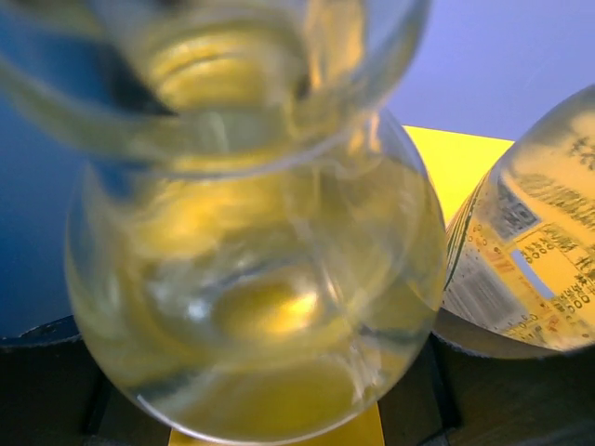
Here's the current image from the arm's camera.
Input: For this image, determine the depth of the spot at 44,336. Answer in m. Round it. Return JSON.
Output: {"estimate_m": 0.07}
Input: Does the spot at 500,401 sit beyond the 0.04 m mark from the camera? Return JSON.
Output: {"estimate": true}
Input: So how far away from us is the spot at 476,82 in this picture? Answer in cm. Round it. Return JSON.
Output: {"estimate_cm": 36}
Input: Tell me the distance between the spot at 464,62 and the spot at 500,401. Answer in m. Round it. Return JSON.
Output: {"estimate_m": 0.37}
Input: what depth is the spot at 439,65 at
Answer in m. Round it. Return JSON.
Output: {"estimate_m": 0.35}
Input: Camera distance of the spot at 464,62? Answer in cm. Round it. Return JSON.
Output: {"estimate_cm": 34}
